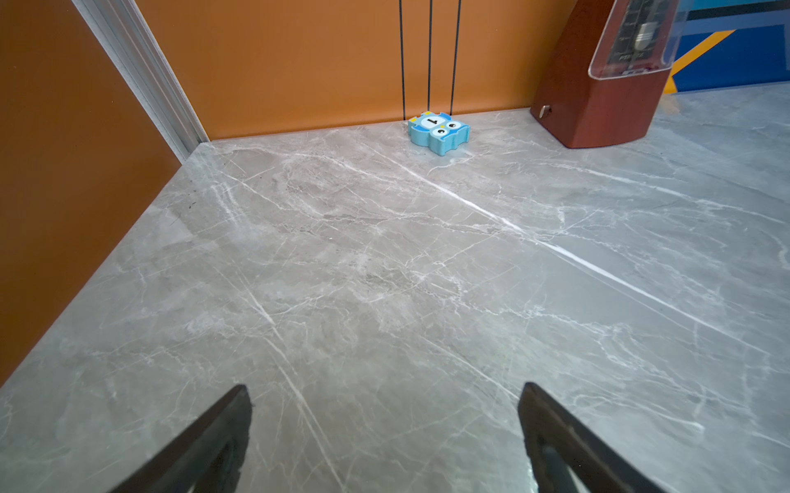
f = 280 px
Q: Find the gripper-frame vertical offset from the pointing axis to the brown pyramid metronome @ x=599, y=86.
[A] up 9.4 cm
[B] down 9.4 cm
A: [A] up 9.4 cm
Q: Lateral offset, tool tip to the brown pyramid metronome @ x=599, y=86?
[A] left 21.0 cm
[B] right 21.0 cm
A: [B] right 21.0 cm
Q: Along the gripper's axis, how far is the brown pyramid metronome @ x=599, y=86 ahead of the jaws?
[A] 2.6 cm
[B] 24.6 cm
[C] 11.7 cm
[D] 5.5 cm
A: [B] 24.6 cm
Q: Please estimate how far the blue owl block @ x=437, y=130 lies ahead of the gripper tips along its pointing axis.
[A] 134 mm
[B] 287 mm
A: [B] 287 mm
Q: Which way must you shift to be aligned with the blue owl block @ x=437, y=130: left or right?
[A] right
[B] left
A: [A] right
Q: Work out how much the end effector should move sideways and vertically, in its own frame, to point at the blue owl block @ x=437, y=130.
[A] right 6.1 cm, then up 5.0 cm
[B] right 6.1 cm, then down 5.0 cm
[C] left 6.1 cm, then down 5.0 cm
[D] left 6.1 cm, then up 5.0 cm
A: [A] right 6.1 cm, then up 5.0 cm
